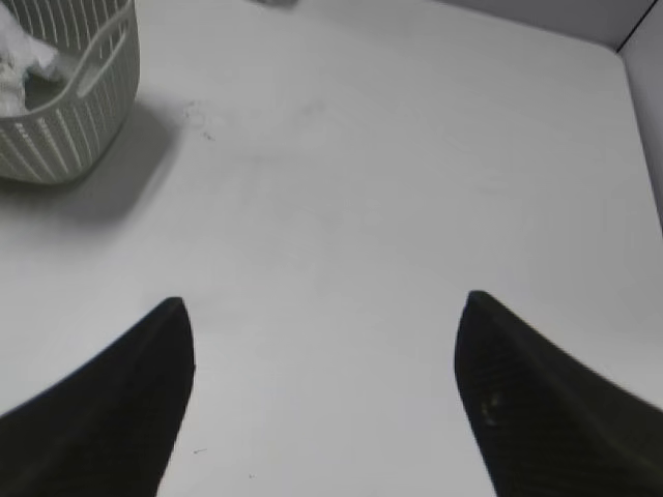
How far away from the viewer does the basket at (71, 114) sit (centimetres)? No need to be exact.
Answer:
That's 34 centimetres.
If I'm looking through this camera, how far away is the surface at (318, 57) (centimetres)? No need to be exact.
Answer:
Roughly 55 centimetres from the viewpoint.
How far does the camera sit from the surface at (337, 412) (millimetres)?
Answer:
The camera is 329 millimetres from the surface at (337, 412).
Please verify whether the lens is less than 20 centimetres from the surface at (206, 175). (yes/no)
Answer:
No.
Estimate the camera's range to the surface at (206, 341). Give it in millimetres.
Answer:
Its depth is about 348 millimetres.
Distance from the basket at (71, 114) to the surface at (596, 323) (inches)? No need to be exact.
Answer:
Close to 16 inches.
